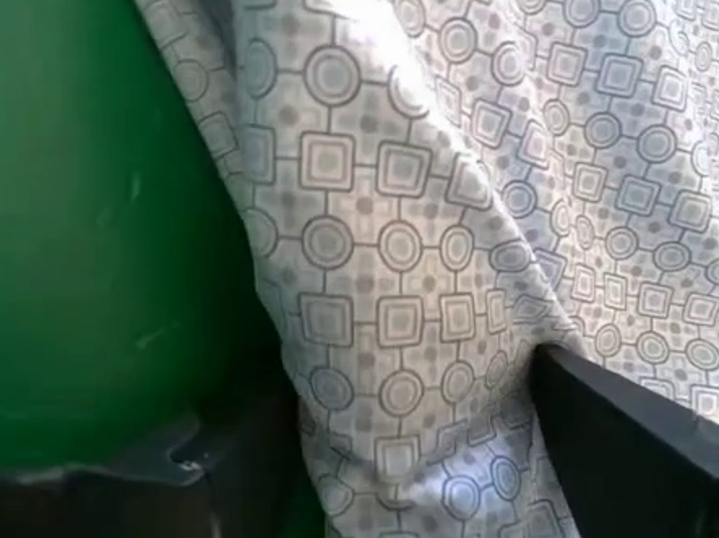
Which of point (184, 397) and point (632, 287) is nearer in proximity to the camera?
point (184, 397)

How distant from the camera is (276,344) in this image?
0.097 m

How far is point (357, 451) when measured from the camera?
86 millimetres

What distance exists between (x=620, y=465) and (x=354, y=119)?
0.062 meters

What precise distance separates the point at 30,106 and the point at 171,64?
0.071 feet

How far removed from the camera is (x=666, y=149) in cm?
13.0

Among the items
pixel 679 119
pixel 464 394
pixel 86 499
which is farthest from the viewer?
pixel 679 119

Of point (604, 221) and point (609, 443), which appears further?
point (604, 221)

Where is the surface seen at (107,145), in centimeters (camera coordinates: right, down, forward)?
(-3.8, -1.9, 7.9)

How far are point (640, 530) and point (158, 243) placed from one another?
81mm

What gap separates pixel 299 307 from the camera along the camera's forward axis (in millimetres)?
80

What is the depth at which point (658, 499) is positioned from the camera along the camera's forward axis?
6.6cm

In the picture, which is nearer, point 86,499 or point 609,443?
point 86,499

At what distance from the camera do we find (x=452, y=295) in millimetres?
88

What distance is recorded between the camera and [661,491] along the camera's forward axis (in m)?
0.065

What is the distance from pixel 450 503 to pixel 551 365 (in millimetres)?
30

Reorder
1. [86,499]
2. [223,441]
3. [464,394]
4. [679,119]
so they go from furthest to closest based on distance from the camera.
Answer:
[679,119] → [464,394] → [223,441] → [86,499]

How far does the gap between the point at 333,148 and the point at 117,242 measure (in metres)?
0.036

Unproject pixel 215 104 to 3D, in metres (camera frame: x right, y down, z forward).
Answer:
(-0.023, -0.026, 0.084)

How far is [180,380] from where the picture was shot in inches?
3.30

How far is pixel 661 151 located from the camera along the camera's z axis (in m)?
0.130

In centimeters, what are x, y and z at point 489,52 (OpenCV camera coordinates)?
(2.5, -4.2, 10.3)

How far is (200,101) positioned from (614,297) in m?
0.109
